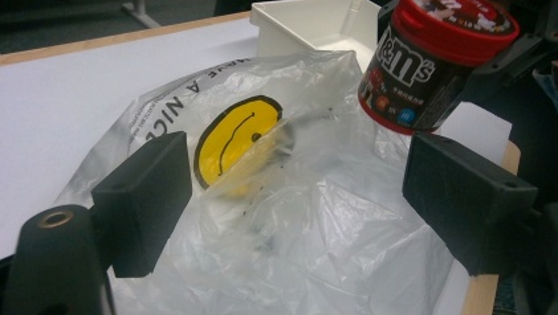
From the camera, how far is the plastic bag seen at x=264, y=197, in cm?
20.9

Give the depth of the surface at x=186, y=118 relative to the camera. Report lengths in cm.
25.8

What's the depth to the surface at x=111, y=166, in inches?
8.0

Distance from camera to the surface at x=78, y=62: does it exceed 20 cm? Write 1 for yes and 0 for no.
1

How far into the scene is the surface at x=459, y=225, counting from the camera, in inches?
3.2

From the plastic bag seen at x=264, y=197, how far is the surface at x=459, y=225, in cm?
14.2

